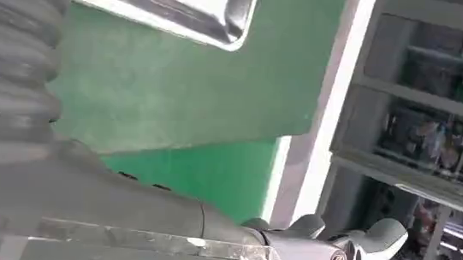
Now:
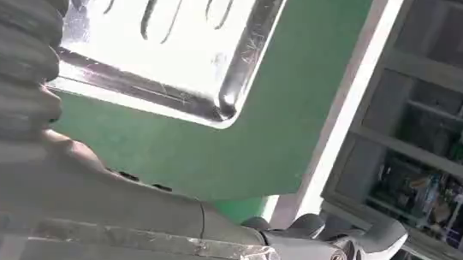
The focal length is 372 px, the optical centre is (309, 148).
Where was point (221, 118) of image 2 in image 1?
[229, 39]
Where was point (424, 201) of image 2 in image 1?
[431, 147]
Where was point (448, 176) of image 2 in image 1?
[453, 119]
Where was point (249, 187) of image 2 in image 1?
[261, 126]
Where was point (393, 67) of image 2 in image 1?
[390, 12]
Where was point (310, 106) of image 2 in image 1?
[312, 43]
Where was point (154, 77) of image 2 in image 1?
out of view
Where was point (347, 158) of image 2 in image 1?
[352, 111]
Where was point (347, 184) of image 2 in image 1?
[354, 136]
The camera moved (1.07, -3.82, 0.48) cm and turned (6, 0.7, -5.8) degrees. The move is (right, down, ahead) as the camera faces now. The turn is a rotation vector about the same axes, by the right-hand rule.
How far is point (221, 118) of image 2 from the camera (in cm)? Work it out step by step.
Same point in image 1: (229, 39)
Lens distortion: small
Without the rotation = (229, 39) rotated by (-6, -0.7, 5.8) degrees = (236, 72)
Parallax in y = 72 − 118 = -46 px
Pixels from centre = 72 − 148 = -76 px
Depth = (focal length × move down − pixels from centre × move ahead) / parallax = (372 × (-3.82) − (-76) × 0.48) / (-46) = (-1421.04 − (-36.48)) / (-46) = -1384.56 / (-46) = 30.1 cm
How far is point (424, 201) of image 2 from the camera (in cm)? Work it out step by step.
Same point in image 1: (431, 147)
Lens distortion: small
Without the rotation = (431, 147) rotated by (-6, -0.7, 5.8) degrees = (424, 198)
Parallax in y = 198 − 201 = -3 px, too small to triangulate
Depth by eye ≈ 292.6 cm
